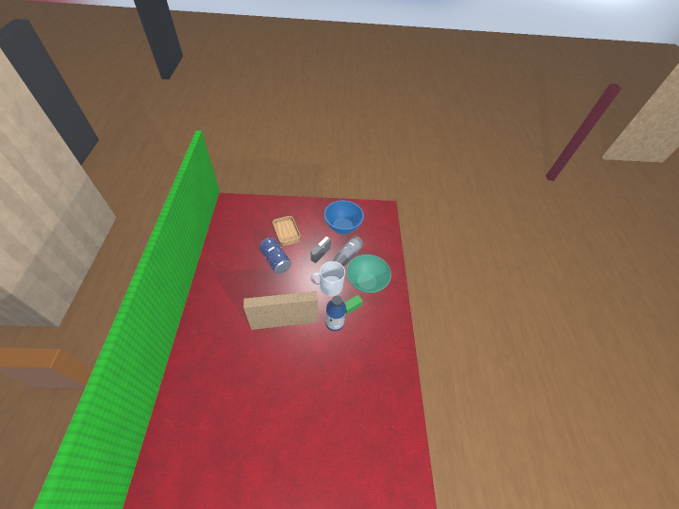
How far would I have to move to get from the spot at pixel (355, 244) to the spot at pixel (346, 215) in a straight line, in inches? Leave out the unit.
7.0
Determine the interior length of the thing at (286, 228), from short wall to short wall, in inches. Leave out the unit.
4.5
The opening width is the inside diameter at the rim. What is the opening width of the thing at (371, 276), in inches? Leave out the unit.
5.8
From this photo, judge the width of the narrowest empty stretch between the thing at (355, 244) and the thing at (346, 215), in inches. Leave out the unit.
0.8
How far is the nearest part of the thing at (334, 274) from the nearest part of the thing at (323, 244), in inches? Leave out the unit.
2.7
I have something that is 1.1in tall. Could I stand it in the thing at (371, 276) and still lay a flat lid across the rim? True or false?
True
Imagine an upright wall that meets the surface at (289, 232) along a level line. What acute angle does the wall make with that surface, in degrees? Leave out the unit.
89
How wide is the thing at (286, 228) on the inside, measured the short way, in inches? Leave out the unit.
2.9
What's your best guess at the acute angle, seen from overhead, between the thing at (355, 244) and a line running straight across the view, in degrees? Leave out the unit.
53
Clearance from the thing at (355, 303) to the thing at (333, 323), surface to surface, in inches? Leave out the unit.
0.7
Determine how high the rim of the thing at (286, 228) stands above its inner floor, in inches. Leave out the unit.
0.8
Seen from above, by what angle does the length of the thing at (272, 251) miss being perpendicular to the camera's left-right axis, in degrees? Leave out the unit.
38
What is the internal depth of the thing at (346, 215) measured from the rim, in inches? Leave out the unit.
2.5
